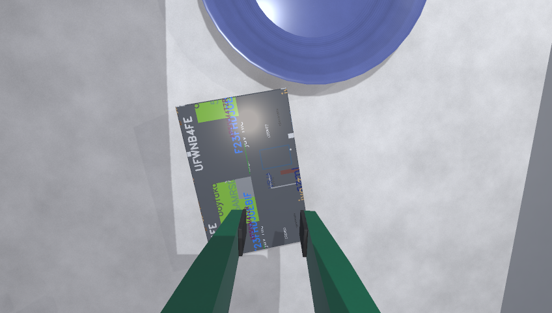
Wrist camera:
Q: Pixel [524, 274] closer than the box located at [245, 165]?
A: No
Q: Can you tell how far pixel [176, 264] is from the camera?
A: 11.5 inches
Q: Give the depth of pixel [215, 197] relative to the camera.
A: 9.9 inches
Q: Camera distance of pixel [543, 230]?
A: 49.4 inches
